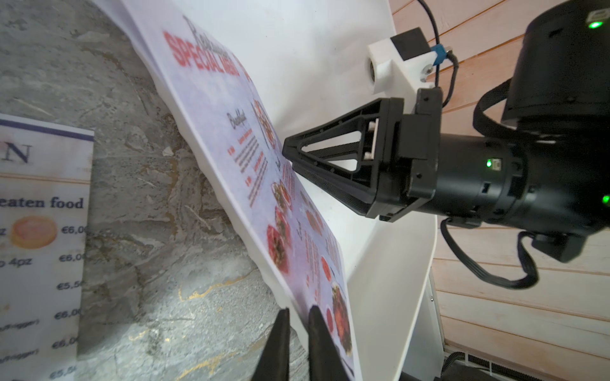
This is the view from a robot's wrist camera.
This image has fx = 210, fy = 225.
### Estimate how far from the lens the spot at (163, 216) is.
13.2 cm

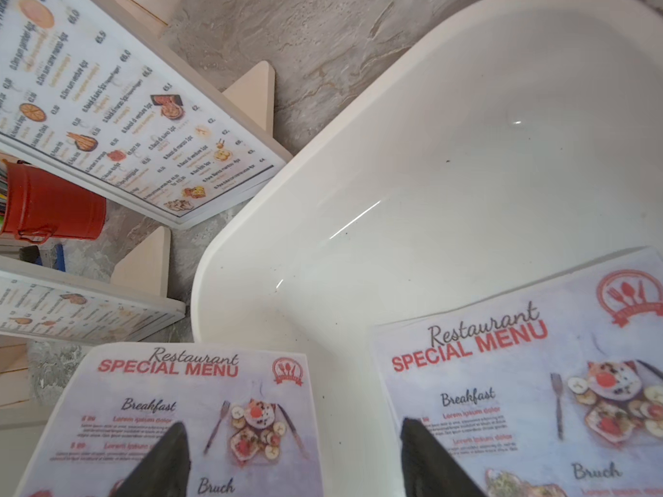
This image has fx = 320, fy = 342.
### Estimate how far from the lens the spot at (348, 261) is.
23.4 cm

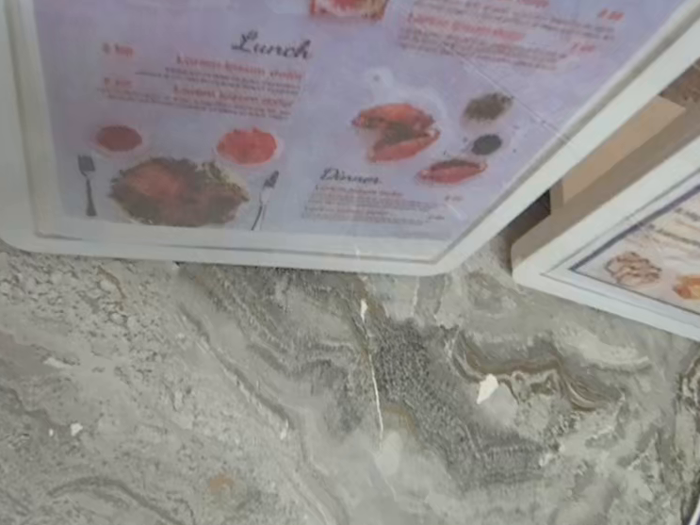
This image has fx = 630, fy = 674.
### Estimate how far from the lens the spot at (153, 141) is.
16.3 cm

